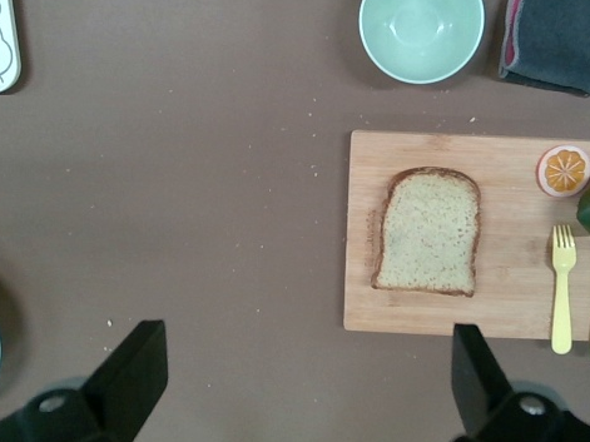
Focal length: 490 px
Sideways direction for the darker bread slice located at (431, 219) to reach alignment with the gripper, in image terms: left.
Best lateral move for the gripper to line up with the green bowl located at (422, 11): right.
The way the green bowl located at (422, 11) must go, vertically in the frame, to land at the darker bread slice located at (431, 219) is down.
